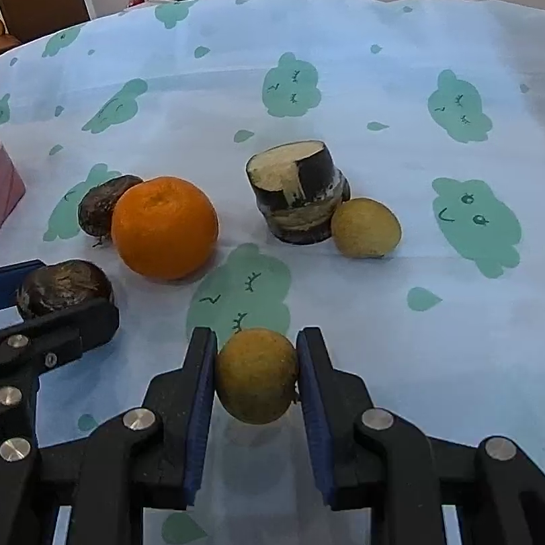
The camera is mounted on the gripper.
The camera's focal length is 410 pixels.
[request] Which is the far one, the orange at (164, 228) or the dark brown fruit at (99, 205)?
[reply] The dark brown fruit.
[request] Does the small yellowish fruit at (365, 228) measure less than 40 mm from side to side?
[reply] Yep.
[request] Measure how far the dark brown fruit at (99, 205) and the small yellowish fruit at (365, 228) are from each other.
[reply] Roughly 126 mm.
